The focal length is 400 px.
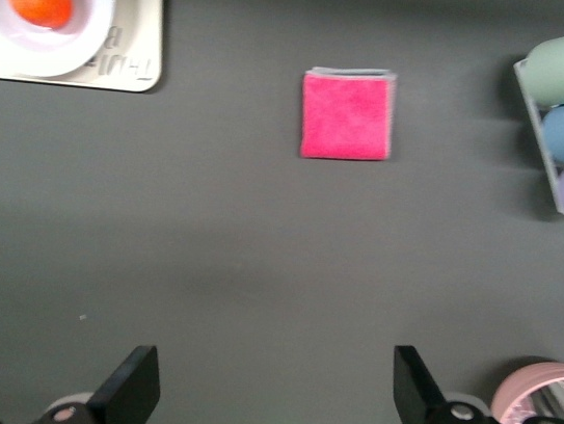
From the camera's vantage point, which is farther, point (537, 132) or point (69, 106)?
point (69, 106)

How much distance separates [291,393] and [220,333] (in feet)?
0.51

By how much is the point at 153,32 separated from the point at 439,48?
39.6 centimetres

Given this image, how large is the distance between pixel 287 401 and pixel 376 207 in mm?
357

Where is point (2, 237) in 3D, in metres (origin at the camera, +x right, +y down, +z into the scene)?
(-0.448, 0.041, 0.654)

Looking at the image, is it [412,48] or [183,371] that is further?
[183,371]

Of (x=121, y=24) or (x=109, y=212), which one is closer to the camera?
(x=121, y=24)

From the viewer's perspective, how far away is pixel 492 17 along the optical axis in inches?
20.64

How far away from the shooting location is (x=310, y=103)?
21.68 inches

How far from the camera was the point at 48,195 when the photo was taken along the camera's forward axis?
2.076 ft

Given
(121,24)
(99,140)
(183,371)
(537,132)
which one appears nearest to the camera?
(537,132)

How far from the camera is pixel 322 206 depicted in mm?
595

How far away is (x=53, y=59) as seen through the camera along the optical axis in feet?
1.93

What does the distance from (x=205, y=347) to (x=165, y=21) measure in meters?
0.50

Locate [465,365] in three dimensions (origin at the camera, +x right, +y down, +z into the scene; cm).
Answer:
(29.3, 24.4, 62.3)

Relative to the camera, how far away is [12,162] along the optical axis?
2.059 ft

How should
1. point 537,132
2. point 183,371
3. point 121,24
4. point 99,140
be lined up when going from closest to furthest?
point 537,132
point 121,24
point 99,140
point 183,371

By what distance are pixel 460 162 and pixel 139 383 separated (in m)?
0.54

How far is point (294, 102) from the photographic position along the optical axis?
57.0cm

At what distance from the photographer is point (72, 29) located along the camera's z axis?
1.895 feet

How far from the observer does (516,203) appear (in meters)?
0.57

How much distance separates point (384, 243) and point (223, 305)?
0.885 feet

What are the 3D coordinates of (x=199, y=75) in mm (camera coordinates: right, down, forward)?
(-116, -193, 575)
